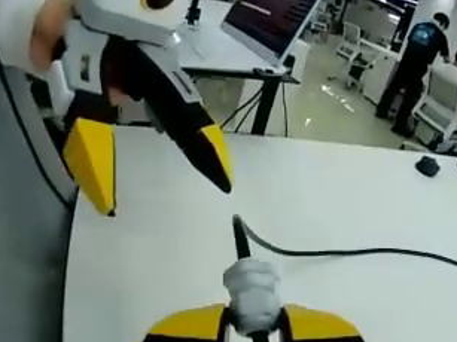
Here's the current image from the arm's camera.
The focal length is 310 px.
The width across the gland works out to 2.0 centimeters.
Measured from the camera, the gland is 11.7 centimeters away.
